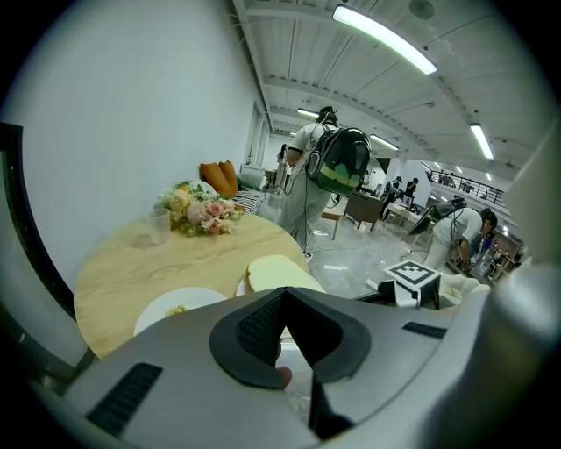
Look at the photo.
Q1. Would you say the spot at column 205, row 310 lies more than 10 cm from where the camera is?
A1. No

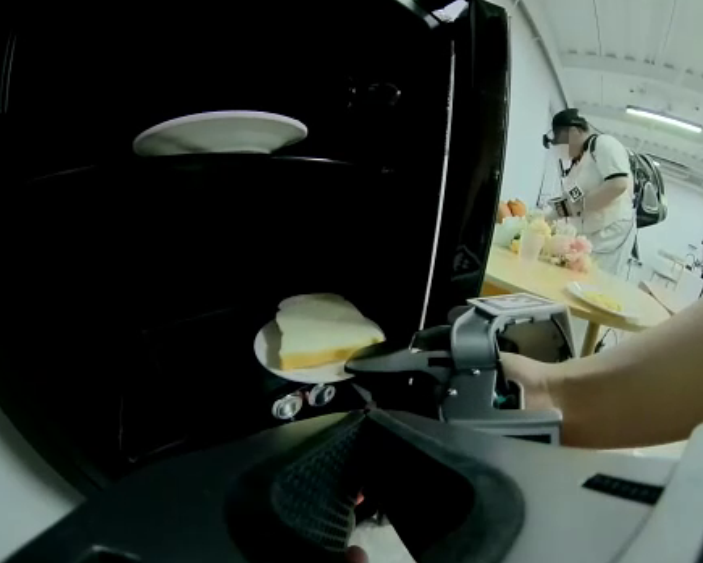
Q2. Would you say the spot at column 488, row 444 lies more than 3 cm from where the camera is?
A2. Yes

